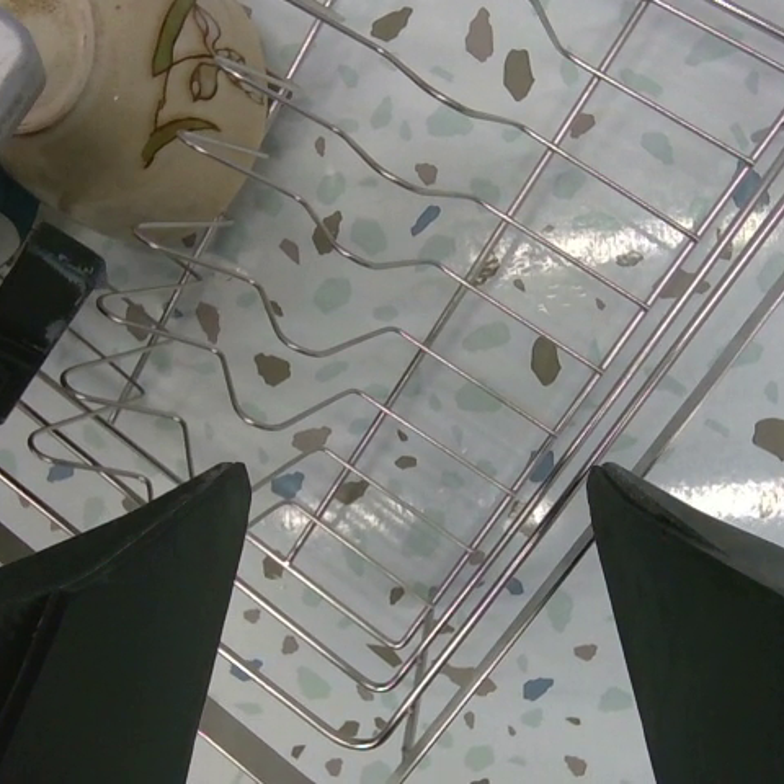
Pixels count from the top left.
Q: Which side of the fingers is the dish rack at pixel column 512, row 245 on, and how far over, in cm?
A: To line the gripper up with the dish rack at pixel column 512, row 245, it needs to move 4.0 cm to the right.
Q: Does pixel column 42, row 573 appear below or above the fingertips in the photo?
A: Pixel column 42, row 573 appears below the fingertips in the photo.
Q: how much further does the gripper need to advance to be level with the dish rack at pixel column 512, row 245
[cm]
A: The dish rack at pixel column 512, row 245 lies ahead of the gripper tips, along the gripper axis, by 14.5 cm.
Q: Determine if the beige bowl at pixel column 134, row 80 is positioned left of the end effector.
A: yes
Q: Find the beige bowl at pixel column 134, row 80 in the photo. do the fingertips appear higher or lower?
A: The fingertips are lower in the photo.
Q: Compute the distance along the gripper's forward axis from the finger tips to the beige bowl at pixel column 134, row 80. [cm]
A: Projected onto the approach axis, the distance from the fingertips to the beige bowl at pixel column 134, row 80 comes to 14.1 cm.
